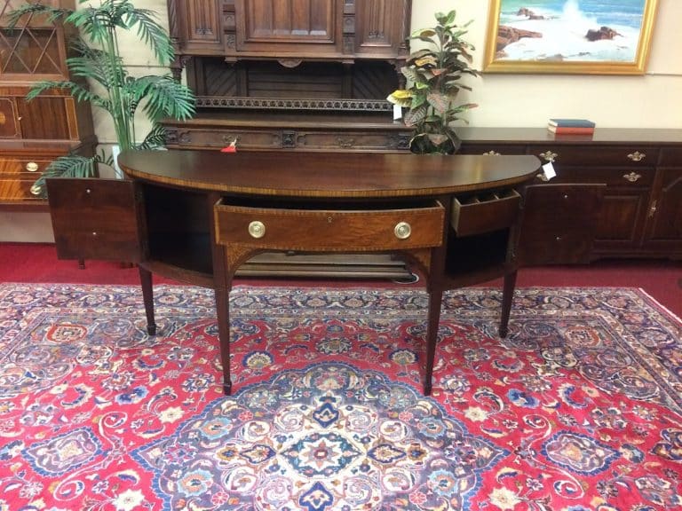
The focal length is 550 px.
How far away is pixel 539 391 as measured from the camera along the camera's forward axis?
2.30 metres

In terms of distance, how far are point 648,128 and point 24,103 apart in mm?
4107

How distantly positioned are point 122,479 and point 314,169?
4.24 ft

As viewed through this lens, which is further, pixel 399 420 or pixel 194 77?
pixel 194 77

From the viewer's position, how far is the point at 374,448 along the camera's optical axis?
77.3 inches

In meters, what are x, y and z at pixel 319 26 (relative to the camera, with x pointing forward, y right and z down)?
(3.19, -0.13, -1.34)

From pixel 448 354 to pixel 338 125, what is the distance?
4.76 feet

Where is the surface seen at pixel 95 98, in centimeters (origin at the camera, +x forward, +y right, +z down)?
(319, -144, -92)

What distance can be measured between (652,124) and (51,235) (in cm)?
431

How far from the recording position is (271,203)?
214cm

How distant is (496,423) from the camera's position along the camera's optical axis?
6.88 feet

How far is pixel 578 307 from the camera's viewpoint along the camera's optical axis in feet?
10.0

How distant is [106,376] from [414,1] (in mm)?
2864

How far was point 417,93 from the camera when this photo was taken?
322cm

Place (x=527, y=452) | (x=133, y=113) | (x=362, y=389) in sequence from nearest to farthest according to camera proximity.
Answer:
(x=527, y=452)
(x=362, y=389)
(x=133, y=113)

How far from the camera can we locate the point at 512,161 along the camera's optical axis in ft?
7.79

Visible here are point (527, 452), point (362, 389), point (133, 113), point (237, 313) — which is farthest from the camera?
point (133, 113)

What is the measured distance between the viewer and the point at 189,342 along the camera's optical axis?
263cm

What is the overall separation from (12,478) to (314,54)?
254cm

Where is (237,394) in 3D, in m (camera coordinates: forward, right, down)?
(2.26, -0.43, 0.58)

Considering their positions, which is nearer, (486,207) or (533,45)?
(486,207)

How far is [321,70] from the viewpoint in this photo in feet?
11.7

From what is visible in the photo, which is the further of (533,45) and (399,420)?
(533,45)
